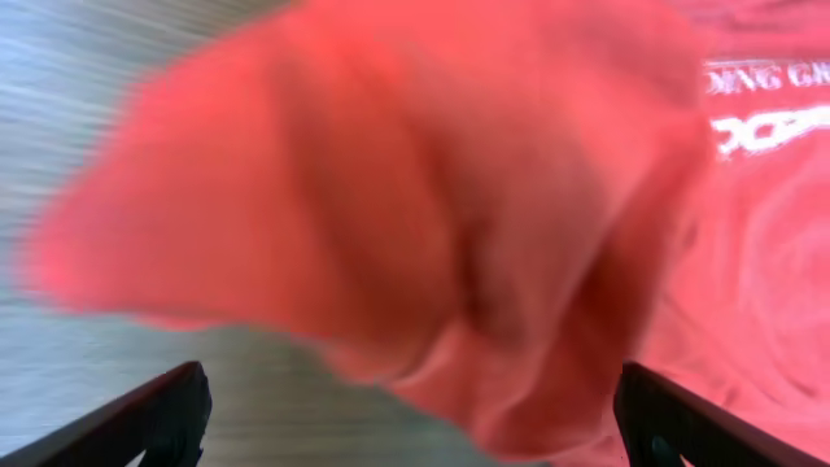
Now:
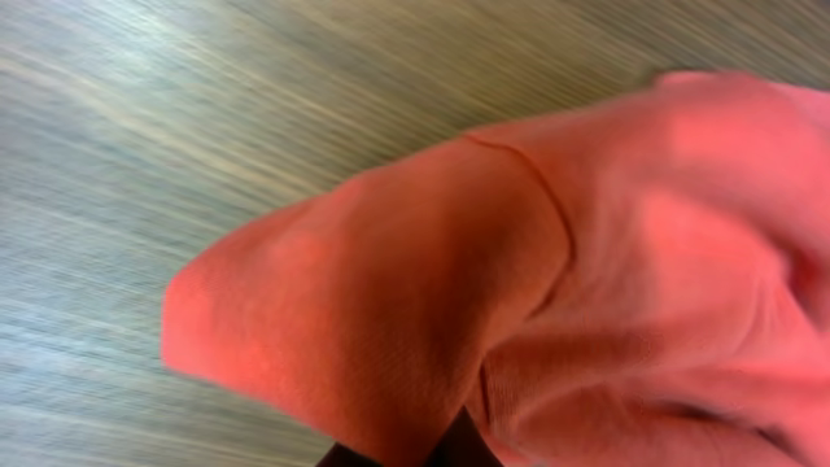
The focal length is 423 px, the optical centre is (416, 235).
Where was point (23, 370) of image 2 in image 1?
out of view
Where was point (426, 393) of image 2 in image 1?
on the gripper
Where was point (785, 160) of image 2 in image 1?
[585, 41]
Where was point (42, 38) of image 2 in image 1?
out of view
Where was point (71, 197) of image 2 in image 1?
out of view
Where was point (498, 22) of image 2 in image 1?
out of view
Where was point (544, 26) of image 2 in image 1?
out of view
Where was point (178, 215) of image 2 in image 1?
out of view
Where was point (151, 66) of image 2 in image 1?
out of view
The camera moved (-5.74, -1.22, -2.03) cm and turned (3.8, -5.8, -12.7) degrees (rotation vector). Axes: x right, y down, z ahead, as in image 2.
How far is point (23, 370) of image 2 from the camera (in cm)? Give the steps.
Match in image 1: out of view, so can't triangulate
Estimated depth ≈ 13.4 cm
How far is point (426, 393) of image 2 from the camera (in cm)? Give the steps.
Match in image 1: it moves with the camera, so can't triangulate
Estimated depth ≈ 7.6 cm
